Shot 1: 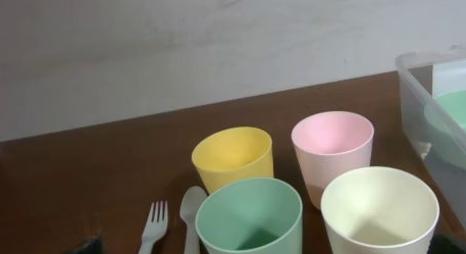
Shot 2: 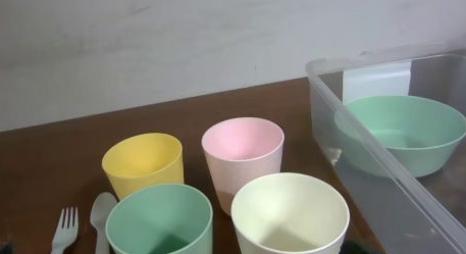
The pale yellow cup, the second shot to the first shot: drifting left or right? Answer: right
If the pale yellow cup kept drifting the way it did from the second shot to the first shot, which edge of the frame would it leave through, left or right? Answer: right
